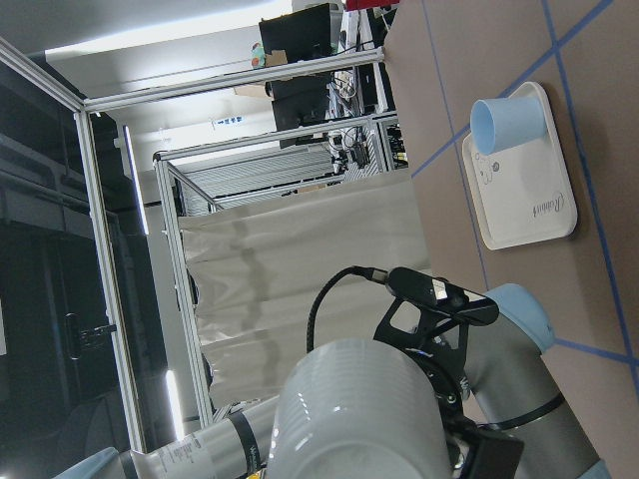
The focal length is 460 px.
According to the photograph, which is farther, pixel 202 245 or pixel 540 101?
pixel 202 245

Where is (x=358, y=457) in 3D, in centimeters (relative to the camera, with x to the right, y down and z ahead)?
(1.8, 10.3, 21.6)

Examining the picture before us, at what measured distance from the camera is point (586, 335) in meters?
0.639

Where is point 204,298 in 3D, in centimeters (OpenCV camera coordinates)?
(-48.9, 25.5, 193.7)

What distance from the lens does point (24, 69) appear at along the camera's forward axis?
41.97 inches

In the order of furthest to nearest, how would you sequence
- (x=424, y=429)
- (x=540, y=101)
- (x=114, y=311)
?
(x=114, y=311)
(x=540, y=101)
(x=424, y=429)

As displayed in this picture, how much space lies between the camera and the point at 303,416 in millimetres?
235

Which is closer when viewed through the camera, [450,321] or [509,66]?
[450,321]

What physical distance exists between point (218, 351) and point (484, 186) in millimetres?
1410

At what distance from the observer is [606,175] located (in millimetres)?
536

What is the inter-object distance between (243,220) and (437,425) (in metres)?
1.749

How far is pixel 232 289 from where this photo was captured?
194.8cm

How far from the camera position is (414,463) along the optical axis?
0.214 meters

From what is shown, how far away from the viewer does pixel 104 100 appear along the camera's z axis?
4.404 feet

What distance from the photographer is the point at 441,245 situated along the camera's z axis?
3.975ft

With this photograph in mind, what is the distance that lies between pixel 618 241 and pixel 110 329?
1.231m

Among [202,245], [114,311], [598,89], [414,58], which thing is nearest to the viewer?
[598,89]

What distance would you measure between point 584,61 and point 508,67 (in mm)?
181

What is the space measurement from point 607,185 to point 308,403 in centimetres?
47.6

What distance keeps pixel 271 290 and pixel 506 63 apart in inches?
56.14

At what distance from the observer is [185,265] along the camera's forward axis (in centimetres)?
193.7

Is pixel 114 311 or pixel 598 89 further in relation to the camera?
pixel 114 311

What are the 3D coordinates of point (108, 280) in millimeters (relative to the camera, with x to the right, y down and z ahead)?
(-601, 121, 1307)
